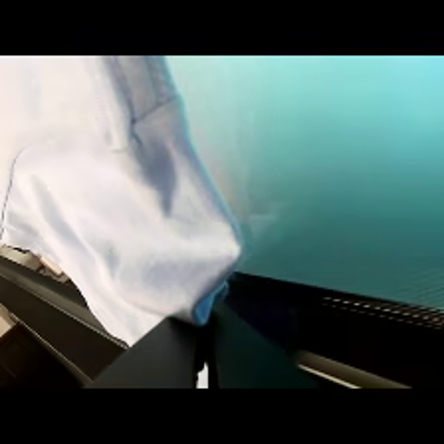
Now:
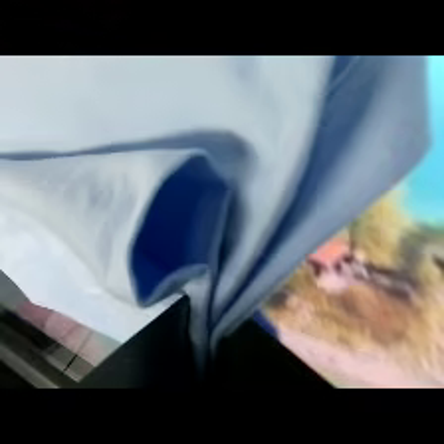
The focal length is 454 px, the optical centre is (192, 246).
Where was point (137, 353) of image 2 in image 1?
on the gripper
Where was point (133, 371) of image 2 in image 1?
on the gripper
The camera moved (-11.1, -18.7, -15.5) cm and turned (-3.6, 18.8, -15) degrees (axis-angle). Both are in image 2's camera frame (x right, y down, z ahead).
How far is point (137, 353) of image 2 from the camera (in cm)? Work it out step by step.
Match in image 1: it moves with the camera, so can't triangulate
Depth ~ 11.3 cm
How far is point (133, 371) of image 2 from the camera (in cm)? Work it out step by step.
Match in image 1: it moves with the camera, so can't triangulate
Depth ~ 10.4 cm
